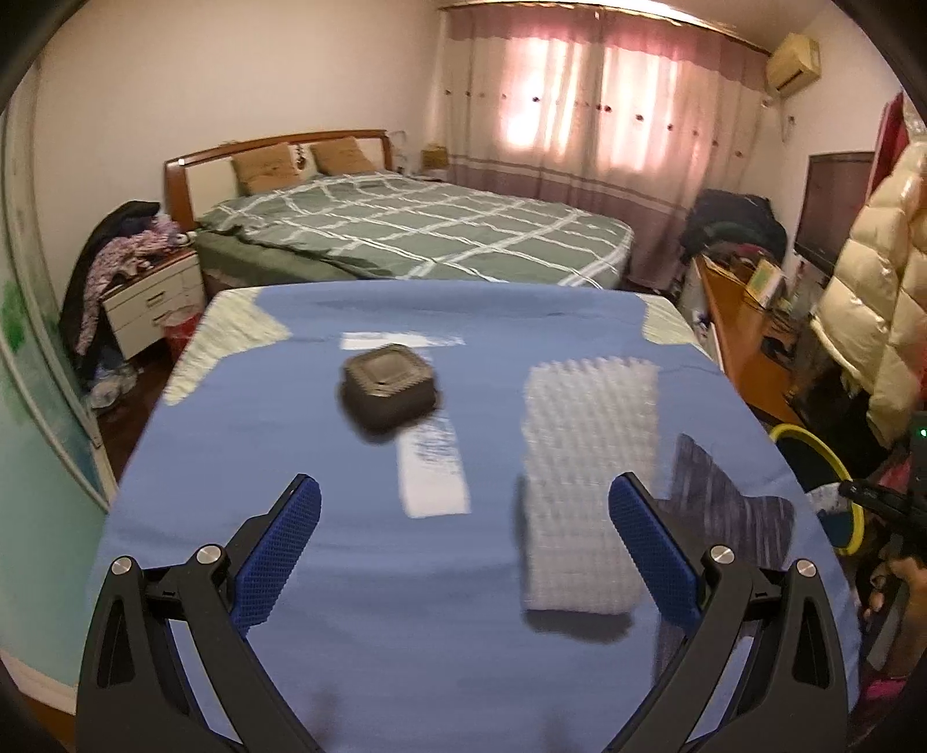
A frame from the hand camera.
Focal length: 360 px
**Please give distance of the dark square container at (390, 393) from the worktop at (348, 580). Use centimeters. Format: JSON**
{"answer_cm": 12.9}

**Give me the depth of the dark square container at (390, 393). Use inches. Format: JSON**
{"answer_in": 9.7}

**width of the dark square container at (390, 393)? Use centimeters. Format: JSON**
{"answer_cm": 7.8}

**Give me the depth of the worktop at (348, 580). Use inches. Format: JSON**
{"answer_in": 6.5}

